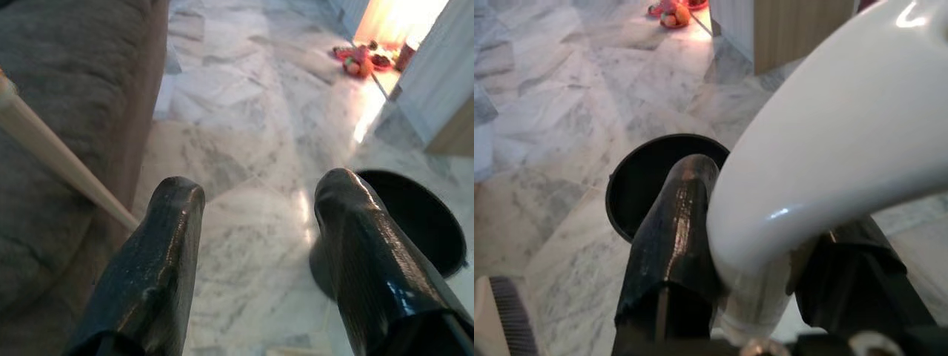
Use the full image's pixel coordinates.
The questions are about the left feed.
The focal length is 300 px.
the spot at pixel column 440, row 285 or the handle @ column 67, row 167 in front - the spot at pixel column 440, row 285
camera-to-spot at pixel column 435, row 38 distance - 1.28 m
the spot at pixel column 118, row 76 distance from the handle @ column 67, row 167 - 0.26 m
closest between the spot at pixel column 324, row 311 and the spot at pixel column 110, row 157 - the spot at pixel column 110, row 157
farther from lens, the spot at pixel column 301, row 210 or the spot at pixel column 118, row 76 - the spot at pixel column 301, row 210
